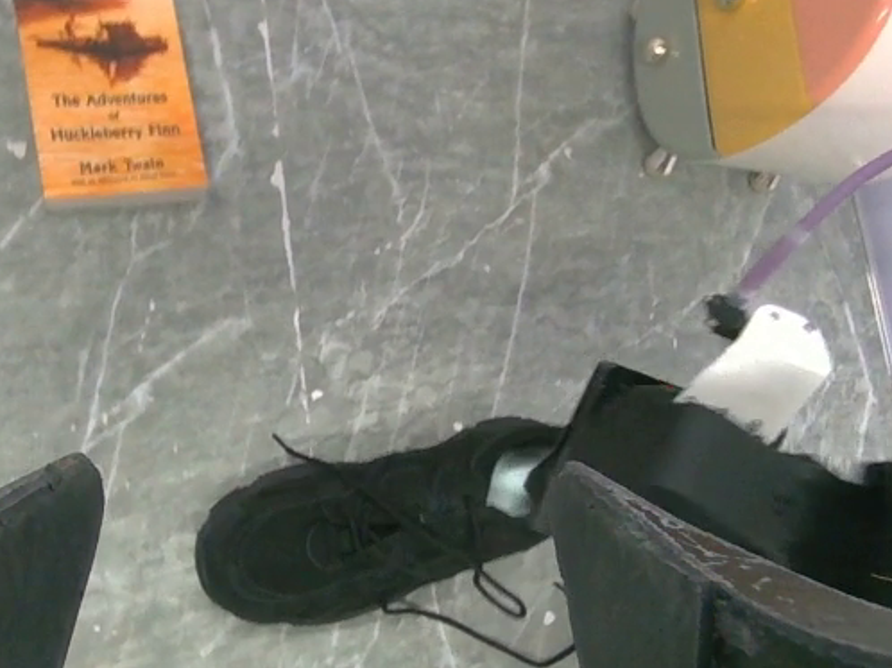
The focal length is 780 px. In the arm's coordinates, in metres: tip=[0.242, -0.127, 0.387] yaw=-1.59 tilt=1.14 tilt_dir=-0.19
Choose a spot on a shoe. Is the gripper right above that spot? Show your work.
Shoe: at (351, 541)
Where the gripper would land: (139, 523)
Gap right in the image ≈ 0.125 m
Gap up in the image ≈ -0.011 m
Image right, in the arm's axes = (cos(yaw), sin(yaw)) = (cos(-1.59), sin(-1.59)) = (-0.019, -1.000)
Image up, in the arm's axes = (-sin(yaw), cos(yaw)) = (1.000, -0.019)
Move = gap right × image right + gap up × image up = 0.125 × (-0.019, -1.000) + (-0.011) × (1.000, -0.019) = (-0.013, -0.125) m
New position = tip + move = (0.242, -0.127) + (-0.013, -0.125) = (0.229, -0.252) m
Length of the move = √((-0.013)² + (-0.125)²) = 0.126 m
Lined up (within 0.02 m)? 0.126 ≥ 0.02, so no
